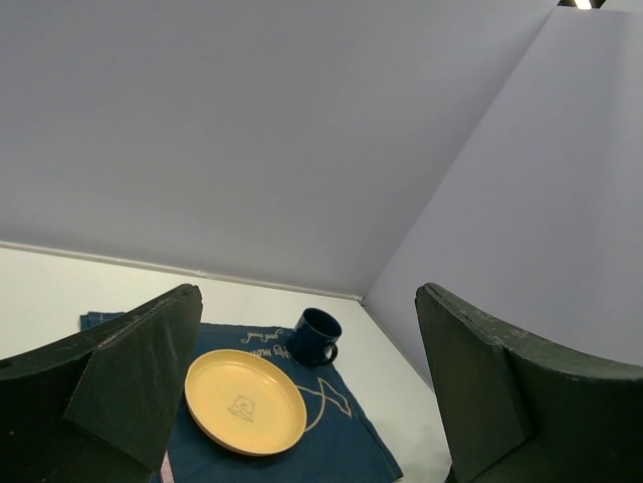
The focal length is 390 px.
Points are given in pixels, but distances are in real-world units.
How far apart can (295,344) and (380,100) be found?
0.555m

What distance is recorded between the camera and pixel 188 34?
632mm

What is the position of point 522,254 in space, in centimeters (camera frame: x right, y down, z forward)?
(45.8, 1.6, 90.1)

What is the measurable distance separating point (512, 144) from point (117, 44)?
2.822ft

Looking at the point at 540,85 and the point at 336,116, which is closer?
the point at 336,116

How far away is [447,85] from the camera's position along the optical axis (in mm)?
927

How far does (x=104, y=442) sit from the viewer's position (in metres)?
0.086

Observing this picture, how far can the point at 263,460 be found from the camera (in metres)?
0.542

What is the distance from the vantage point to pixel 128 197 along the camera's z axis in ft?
2.407

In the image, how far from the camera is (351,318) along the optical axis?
1.071m

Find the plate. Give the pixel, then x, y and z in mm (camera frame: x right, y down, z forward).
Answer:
(245, 400), at (-124, 242, 616)

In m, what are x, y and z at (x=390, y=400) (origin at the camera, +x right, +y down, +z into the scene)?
(0.139, 0.323, 0.824)

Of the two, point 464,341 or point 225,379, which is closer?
point 464,341

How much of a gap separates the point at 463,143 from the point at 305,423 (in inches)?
32.20

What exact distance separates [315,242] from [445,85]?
491 mm

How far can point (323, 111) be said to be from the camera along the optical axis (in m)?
0.819

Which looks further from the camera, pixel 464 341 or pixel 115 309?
pixel 115 309

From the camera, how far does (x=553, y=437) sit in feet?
0.212
